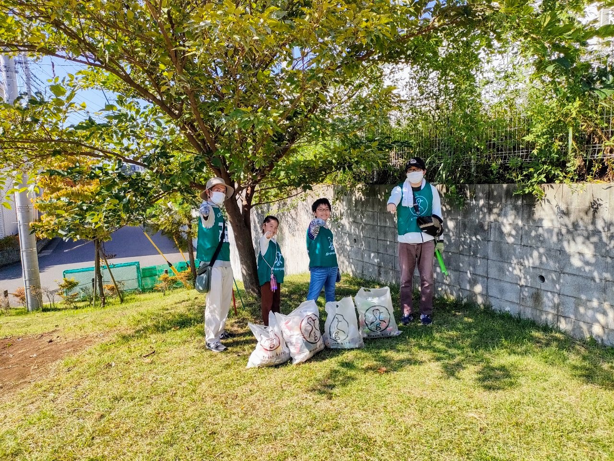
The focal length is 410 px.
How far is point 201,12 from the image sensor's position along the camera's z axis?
11.2 feet

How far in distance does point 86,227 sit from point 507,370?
15.4 ft

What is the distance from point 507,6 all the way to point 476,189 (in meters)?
1.94

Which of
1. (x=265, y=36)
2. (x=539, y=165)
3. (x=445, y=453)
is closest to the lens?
(x=445, y=453)

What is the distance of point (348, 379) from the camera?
3.48 metres

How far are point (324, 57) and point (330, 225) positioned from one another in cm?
452

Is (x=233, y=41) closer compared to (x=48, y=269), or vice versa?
(x=233, y=41)

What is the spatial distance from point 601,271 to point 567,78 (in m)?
1.75

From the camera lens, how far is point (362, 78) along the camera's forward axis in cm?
592

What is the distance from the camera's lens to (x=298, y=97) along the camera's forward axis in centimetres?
409

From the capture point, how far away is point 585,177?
3.90 m

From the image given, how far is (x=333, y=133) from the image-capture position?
14.9 feet

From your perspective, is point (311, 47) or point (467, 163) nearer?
point (311, 47)

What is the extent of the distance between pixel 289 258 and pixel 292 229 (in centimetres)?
96

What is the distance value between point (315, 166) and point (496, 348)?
10.0 ft

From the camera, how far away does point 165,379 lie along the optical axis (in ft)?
12.3

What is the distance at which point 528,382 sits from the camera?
321 cm

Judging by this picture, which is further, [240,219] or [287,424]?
[240,219]

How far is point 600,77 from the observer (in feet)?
11.2

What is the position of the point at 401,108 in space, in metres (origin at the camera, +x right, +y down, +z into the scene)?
(1.28, -1.66, 5.55)

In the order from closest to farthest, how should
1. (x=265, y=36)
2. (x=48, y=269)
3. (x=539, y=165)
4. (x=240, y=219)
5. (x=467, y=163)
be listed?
(x=265, y=36)
(x=539, y=165)
(x=467, y=163)
(x=240, y=219)
(x=48, y=269)

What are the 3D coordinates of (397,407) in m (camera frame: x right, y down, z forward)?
(0.66, 1.29, 2.98)

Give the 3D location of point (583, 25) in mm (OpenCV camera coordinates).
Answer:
(2360, -1753, 3488)
